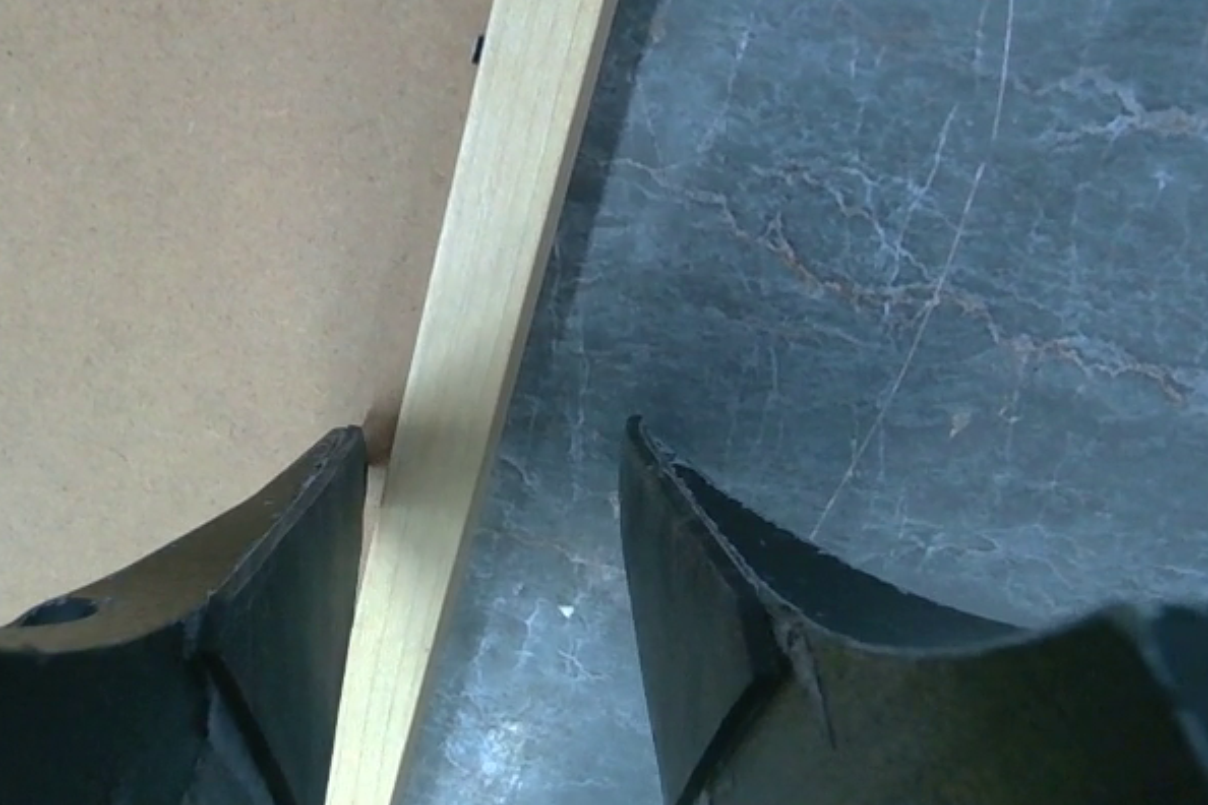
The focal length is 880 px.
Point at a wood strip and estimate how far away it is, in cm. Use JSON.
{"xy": [460, 362], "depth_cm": 14.4}
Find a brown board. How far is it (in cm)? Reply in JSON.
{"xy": [59, 90], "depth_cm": 15.0}
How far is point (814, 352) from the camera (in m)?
0.140
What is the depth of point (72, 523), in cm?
17.9
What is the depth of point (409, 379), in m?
0.147
